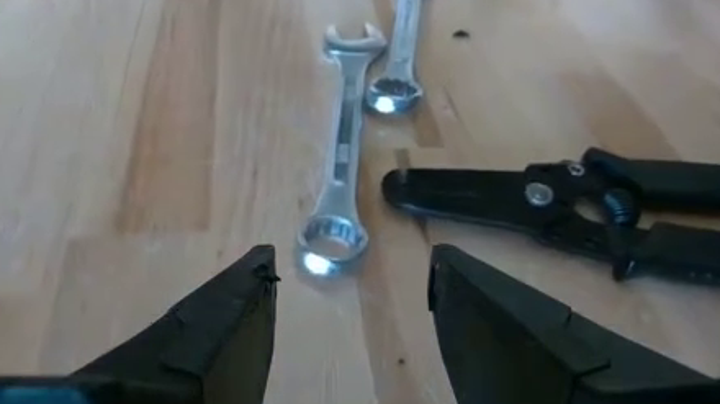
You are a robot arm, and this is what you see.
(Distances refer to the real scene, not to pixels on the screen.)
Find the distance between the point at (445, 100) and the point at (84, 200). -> 14.5 centimetres
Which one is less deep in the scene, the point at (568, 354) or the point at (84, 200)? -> the point at (568, 354)
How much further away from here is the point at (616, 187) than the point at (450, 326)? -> 8.7 centimetres
